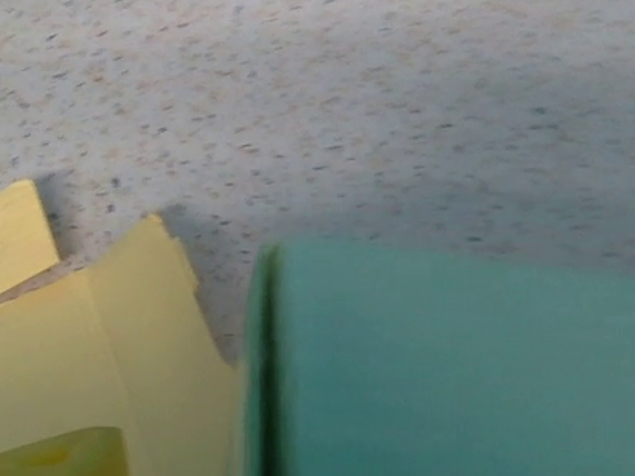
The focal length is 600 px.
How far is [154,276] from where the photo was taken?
19.6 centimetres

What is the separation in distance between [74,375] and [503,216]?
0.16 meters

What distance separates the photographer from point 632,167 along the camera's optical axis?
0.23 m

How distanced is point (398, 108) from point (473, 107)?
1.19 inches

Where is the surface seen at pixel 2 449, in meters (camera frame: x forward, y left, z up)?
(0.182, 0.099, -0.066)

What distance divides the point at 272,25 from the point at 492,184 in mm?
122

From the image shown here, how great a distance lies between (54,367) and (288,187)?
104 mm

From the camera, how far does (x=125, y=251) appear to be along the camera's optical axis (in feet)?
0.67

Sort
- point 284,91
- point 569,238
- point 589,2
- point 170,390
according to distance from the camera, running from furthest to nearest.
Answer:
point 589,2 → point 284,91 → point 569,238 → point 170,390

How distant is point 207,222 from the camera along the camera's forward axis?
0.724 feet

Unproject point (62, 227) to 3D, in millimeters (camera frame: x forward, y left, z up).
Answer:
(220, 96, 4)

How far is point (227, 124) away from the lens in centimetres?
24.3

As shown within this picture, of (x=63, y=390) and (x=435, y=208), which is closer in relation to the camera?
(x=63, y=390)

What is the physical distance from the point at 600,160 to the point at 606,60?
53 millimetres

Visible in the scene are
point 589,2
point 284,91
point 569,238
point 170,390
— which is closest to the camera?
point 170,390

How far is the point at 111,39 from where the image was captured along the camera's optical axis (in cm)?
26.7

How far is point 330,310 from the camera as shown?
19.3 cm

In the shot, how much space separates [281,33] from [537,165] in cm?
12.3

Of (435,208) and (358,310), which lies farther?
(435,208)

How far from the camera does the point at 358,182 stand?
22.8cm

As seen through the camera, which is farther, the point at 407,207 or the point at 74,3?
the point at 74,3

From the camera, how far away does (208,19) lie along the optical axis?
0.27 metres

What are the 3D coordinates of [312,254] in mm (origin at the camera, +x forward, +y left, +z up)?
(205, 2, -6)
